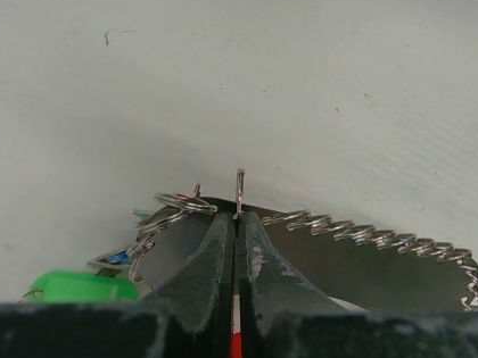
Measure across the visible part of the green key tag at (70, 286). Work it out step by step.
True span ≈ 4.6 cm
Edge pixels: (32, 286), (134, 286)
Apparent span = 134 - 32 = 102 px
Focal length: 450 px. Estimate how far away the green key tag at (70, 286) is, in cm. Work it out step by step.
Distance from the camera = focal length * true span / apparent span = 450 * 4.6 / 102 = 20.3 cm
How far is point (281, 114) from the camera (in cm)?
24.7
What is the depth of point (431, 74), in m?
0.27
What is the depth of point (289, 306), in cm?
7.4
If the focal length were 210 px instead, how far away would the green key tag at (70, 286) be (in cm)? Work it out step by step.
Distance from the camera = focal length * true span / apparent span = 210 * 4.6 / 102 = 9.5 cm
